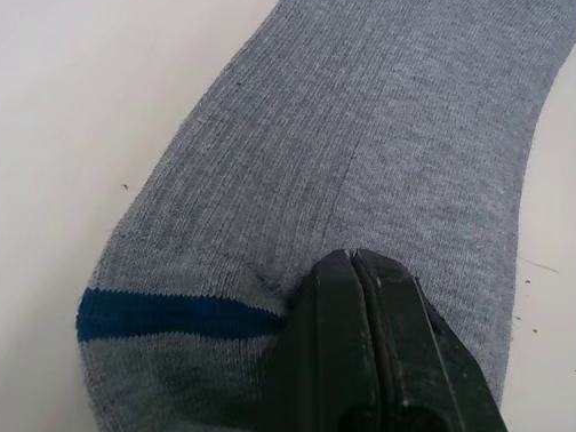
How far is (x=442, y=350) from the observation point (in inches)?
2.47

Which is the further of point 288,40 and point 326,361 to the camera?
point 288,40

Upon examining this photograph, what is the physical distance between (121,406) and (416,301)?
1.95 inches

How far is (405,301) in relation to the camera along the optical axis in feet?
0.23

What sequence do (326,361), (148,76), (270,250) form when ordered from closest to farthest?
(326,361)
(270,250)
(148,76)

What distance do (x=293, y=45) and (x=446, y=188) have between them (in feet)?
0.17

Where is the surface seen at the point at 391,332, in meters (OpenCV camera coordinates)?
(0.015, 0.016, 0.063)

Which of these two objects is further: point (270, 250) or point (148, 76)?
point (148, 76)

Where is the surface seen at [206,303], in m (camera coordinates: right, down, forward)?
(-0.014, 0.015, 0.080)

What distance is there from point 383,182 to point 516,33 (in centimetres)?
6.4

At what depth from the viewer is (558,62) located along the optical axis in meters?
0.12

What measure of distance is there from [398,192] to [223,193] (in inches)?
1.53

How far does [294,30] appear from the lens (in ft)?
0.38

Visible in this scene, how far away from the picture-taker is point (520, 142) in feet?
0.38

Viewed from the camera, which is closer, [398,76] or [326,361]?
[326,361]

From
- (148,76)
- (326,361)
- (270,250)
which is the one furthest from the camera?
(148,76)

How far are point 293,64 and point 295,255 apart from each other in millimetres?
49

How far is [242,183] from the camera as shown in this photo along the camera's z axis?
95 mm

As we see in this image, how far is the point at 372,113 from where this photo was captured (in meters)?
0.11

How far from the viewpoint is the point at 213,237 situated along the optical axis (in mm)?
89

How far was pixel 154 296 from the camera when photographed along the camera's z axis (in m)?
0.08

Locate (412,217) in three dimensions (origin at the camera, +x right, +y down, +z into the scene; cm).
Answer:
(2.8, 0.0, 9.9)

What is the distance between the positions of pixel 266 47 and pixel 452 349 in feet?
0.27
